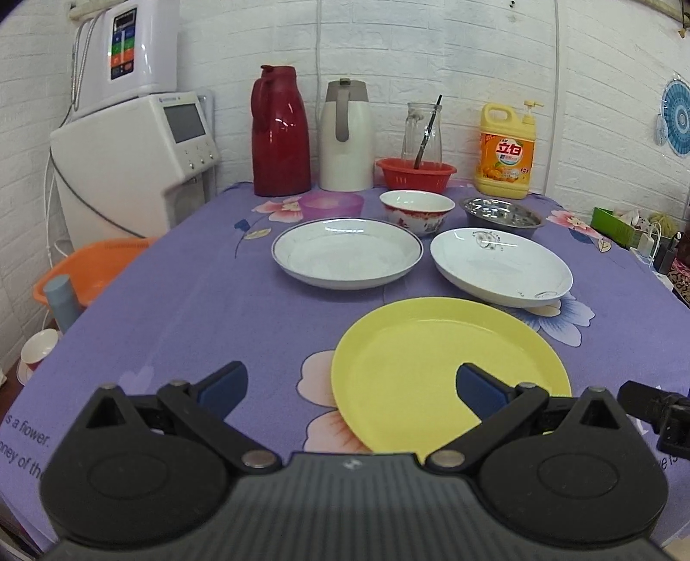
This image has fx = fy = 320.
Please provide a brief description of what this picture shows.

A black two-fingered gripper faces a table with a purple floral covering, on which plates, bowls, jugs and a detergent bottle are arranged before a white brick wall.

Measure pixel (365, 366) to the red plastic basket at (416, 173), straight line. A rough figure will do.

50 centimetres

i need the depth for the cream thermos jug at (347, 136)
A rough figure will do.

61 centimetres

is pixel (194, 337) further away than 42 centimetres from cam

no

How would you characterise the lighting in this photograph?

Bright and fairly even.

Pixel (131, 424) — depth? A rough figure will do.

6 centimetres

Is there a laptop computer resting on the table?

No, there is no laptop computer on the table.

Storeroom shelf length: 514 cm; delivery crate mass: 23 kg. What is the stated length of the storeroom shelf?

The stated length of the storeroom shelf is 514 cm.

